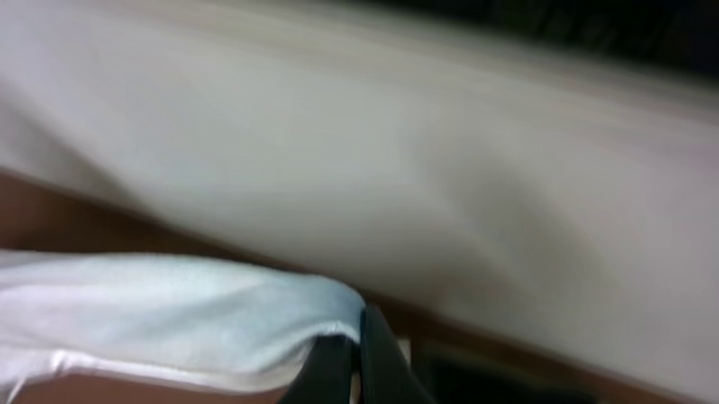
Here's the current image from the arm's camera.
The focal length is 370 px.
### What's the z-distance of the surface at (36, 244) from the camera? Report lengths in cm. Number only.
55.5

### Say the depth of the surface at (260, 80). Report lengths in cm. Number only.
32.8

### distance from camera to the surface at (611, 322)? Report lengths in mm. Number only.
428

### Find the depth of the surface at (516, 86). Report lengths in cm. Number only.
27.0

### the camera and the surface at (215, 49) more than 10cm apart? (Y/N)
Y

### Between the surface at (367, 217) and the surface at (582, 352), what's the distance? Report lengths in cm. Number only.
36.0

